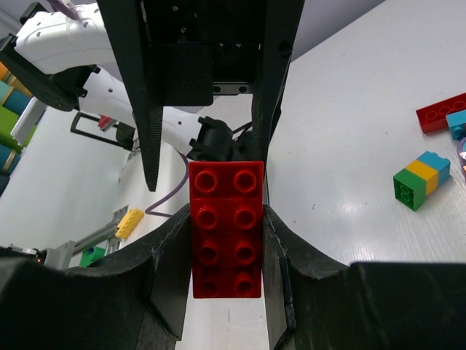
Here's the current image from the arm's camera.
A gripper starting at the camera moves straight at a fixed speed. Which of the red lego at pixel (226, 189) or the green lego at pixel (410, 186) takes less time to reach? Format: JSON
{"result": "the red lego"}
For a viewer looking at a mirror reflection of this photo, which item sits on the right-hand side, the green lego at pixel (410, 186) or the red lego at pixel (226, 189)? Format: JSON
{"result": "the red lego"}
Would turning the camera to the right make the green lego at pixel (410, 186) drift toward the edge of the frame? Format: JSON
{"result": "no"}
